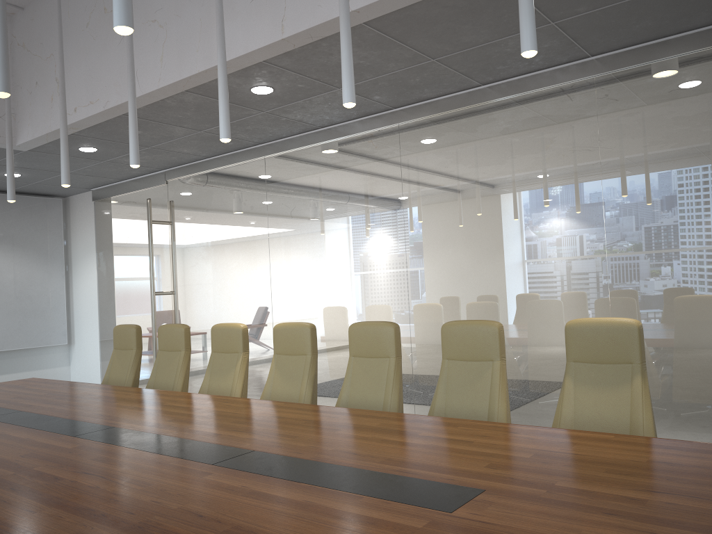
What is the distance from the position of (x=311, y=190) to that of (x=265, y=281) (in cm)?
132

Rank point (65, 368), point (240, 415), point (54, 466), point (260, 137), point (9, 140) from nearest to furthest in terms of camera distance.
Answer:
point (54, 466) → point (240, 415) → point (9, 140) → point (260, 137) → point (65, 368)

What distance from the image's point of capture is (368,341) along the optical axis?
4493 millimetres

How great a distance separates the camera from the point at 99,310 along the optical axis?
1000 cm

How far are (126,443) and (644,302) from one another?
402 centimetres

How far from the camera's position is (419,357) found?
20.7 ft

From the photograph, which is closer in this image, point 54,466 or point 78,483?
point 78,483

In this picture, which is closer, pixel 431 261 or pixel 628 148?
pixel 628 148

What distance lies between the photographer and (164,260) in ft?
29.3

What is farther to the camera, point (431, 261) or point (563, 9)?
point (431, 261)

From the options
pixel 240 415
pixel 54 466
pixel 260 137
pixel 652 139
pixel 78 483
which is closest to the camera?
pixel 78 483

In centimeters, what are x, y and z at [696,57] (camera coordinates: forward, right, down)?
(478, 264, -162)

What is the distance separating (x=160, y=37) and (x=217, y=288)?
3657 mm

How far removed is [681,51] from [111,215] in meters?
8.15

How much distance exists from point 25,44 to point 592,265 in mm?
6446

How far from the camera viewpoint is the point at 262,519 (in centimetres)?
207

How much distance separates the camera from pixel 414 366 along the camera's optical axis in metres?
6.36

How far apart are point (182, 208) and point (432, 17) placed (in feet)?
17.7

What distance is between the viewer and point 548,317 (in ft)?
18.0

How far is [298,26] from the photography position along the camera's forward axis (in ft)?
14.4

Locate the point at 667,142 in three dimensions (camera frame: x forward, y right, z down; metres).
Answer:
(4.90, 2.48, -0.99)

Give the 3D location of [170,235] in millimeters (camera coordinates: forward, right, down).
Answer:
(8848, -2659, -454)

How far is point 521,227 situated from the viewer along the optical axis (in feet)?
18.5
